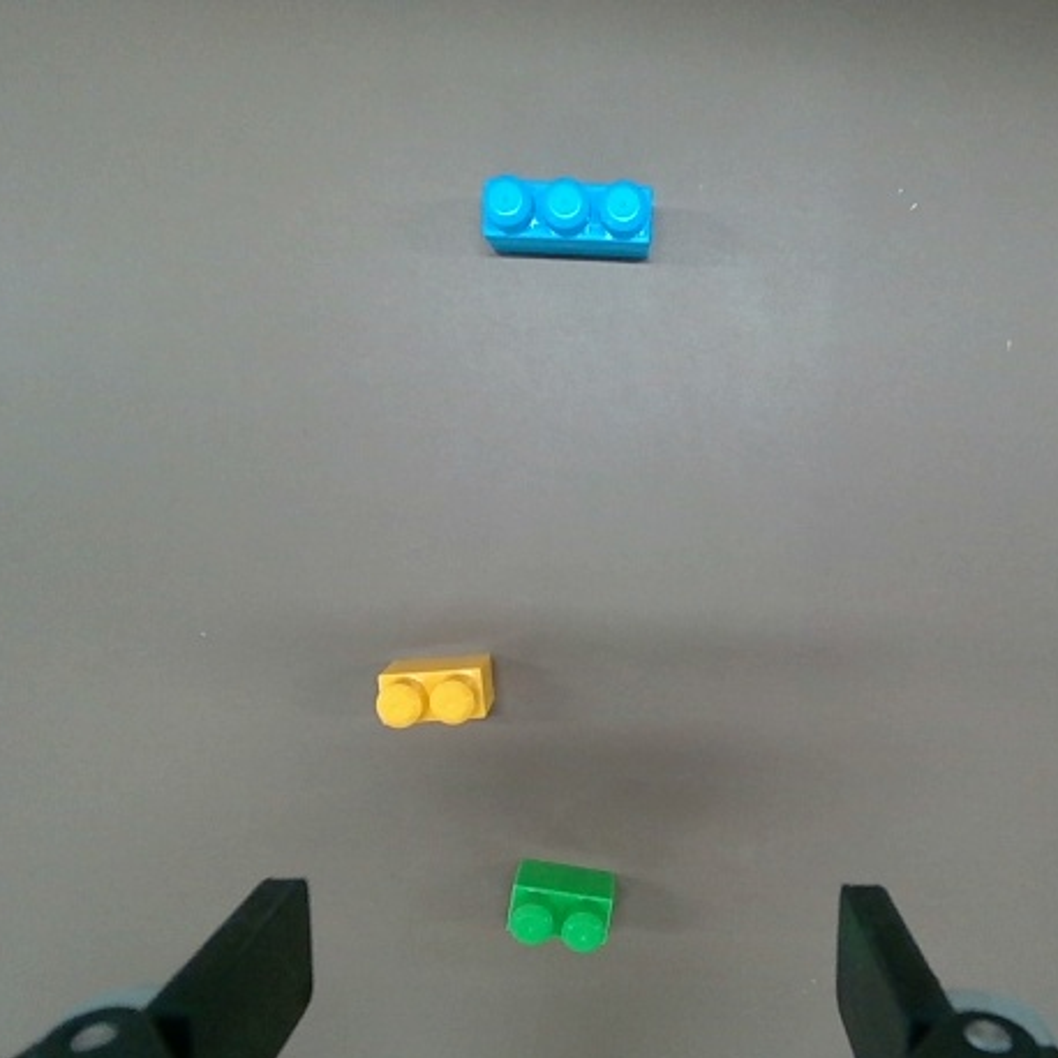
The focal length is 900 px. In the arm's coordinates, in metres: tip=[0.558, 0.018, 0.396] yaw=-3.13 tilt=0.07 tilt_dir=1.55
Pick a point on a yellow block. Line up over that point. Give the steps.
Yellow block: pixel (421, 691)
Spot straight below the gripper: (620, 565)
Offset right in the image ≈ -0.119 m
Offset up in the image ≈ -0.066 m
Image right, in the arm's axes = (cos(yaw), sin(yaw)) = (cos(-3.13), sin(-3.13)) = (-1.000, -0.012)
Image up, in the arm's axes = (-sin(yaw), cos(yaw)) = (0.012, -1.000)
Move = offset right × image right + offset up × image up = -0.119 × (-1.000, -0.012) + (-0.066) × (0.012, -1.000) = (0.118, 0.067) m
Target = tip + move = (0.558, 0.018) + (0.118, 0.067) = (0.676, 0.085) m
Distance to move = √(0.118² + 0.067²) = 0.136 m
Already lined up (within 0.02 m)? 0.136 ≥ 0.02, so no
